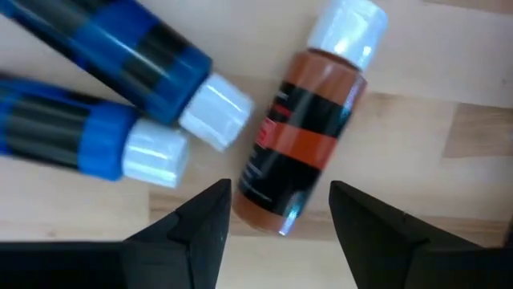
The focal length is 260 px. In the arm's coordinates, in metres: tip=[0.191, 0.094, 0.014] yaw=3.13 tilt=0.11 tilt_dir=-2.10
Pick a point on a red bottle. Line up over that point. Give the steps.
Red bottle: pixel (300, 137)
Spot straight below the gripper: (281, 189)
Gap right in the image ~ 0.007 m
Gap up in the image ~ 0.022 m
Image right, in the arm's axes = (cos(yaw), sin(yaw)) = (cos(3.13), sin(3.13)) = (-1.000, 0.012)
Image up, in the arm's axes = (-sin(yaw), cos(yaw)) = (-0.012, -1.000)
Move = gap right * image right + gap up * image up = 0.007 * (-1.000, 0.012) + 0.022 * (-0.012, -1.000) = (-0.007, -0.022) m
New position = tip + move = (0.191, 0.094) + (-0.007, -0.022) = (0.184, 0.072) m
Distance to move = sqrt((-0.007)**2 + (-0.022)**2) = 0.023 m
Lined up before moving (within 0.02 m)? 0.023 >= 0.02, so no
